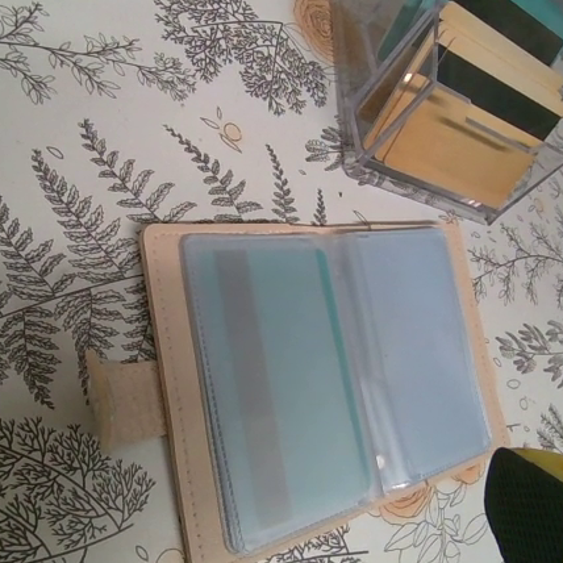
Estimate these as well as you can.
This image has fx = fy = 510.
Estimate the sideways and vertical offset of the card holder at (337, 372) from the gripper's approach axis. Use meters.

Right by 0.036 m, down by 0.032 m.

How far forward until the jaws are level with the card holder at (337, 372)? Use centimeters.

Approximately 7.8 cm.

